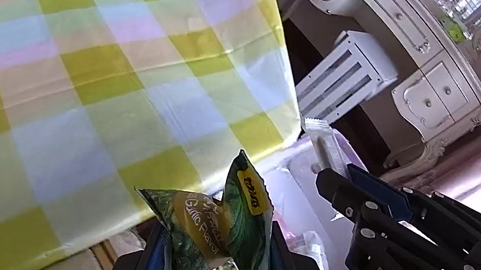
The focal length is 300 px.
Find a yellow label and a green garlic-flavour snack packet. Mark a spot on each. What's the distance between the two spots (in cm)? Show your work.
Yellow label: at (252, 185), depth ~ 11.4 cm
Green garlic-flavour snack packet: at (209, 229), depth ~ 11.3 cm
Offset in the image plane ~ 2.4 cm
Depth offset = 11.4 - 11.3 = 0.1 cm
Distance = sqrt(offset in the image plane**2 + depth offset**2) = sqrt(2.4**2 + 0.1**2) = 2.4 cm
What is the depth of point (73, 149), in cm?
18.7
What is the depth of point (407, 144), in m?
1.553
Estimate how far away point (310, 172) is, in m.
0.470
